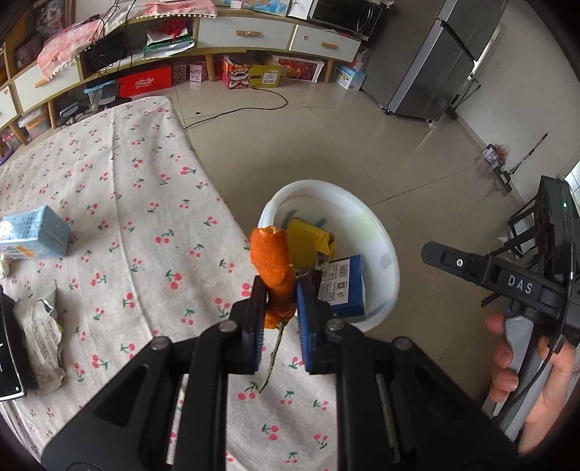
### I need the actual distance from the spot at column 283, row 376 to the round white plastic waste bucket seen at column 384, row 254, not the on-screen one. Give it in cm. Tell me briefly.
Around 20.4 centimeters.

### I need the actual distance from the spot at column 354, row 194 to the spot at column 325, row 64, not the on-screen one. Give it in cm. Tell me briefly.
Around 98.5 centimeters.

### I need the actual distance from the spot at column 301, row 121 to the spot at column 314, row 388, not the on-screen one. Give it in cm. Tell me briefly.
Around 94.8 centimeters.

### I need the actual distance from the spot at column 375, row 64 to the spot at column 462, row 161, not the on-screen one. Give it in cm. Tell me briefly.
Around 105.5 centimeters.

